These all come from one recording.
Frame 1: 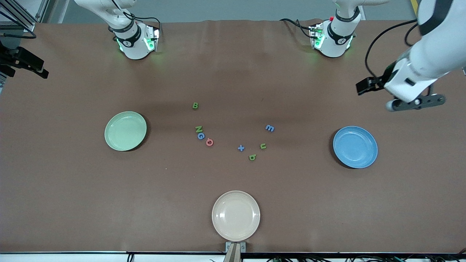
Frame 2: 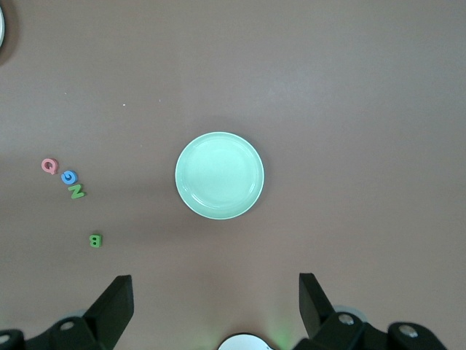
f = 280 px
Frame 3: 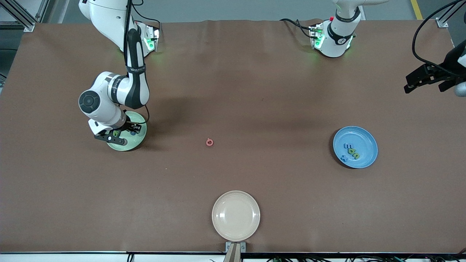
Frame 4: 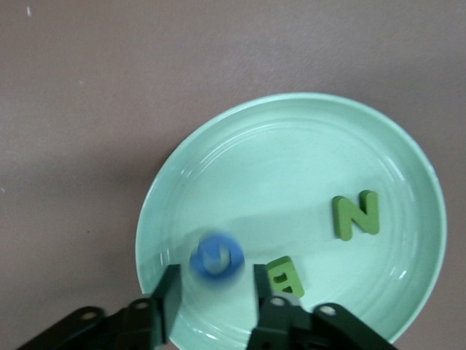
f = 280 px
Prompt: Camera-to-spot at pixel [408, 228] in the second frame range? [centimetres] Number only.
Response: 66.9

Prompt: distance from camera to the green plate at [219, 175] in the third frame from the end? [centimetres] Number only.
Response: 65.1

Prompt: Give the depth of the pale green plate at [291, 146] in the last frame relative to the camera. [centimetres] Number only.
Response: 18.5

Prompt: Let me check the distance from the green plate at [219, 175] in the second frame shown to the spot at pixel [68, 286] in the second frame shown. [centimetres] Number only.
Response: 48.0

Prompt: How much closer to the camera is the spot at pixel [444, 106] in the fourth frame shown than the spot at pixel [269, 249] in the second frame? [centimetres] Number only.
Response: 49.2

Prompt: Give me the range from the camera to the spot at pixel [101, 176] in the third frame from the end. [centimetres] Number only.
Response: 65.7

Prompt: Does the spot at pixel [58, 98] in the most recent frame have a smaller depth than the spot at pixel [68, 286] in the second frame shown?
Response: yes

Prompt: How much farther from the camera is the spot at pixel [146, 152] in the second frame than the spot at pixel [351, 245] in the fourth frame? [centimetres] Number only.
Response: 44.5

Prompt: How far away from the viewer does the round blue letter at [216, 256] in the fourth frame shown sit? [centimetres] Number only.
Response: 18.9

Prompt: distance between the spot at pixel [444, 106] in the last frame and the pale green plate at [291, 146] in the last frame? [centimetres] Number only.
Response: 10.9

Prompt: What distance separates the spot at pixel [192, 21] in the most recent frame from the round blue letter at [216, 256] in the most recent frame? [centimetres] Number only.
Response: 14.9

